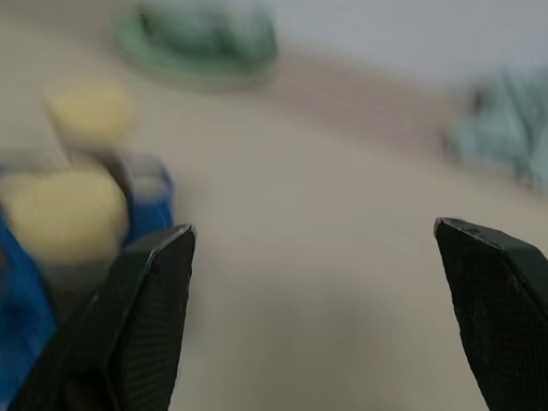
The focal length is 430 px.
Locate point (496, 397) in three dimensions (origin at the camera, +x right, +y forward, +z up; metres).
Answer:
(0.040, 0.075, -0.034)

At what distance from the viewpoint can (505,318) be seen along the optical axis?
72mm

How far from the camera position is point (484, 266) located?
7.9cm

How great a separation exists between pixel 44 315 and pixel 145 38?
402mm

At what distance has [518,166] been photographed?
0.46m

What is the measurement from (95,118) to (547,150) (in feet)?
1.53

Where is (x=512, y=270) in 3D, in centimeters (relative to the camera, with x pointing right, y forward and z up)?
(4.0, 7.1, -1.1)

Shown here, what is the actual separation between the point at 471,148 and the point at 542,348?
0.44 metres

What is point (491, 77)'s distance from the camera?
1.766 feet

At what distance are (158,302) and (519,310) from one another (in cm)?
6.0

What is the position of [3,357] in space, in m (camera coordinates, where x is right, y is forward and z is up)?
(-0.117, 0.184, -0.066)

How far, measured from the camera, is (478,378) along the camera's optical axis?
82 millimetres

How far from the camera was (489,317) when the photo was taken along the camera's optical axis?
0.08 m

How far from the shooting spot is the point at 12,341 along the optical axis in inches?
7.38

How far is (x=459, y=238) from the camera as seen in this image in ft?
0.30

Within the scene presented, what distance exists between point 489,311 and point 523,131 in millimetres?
495

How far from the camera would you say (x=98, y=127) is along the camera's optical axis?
0.18m
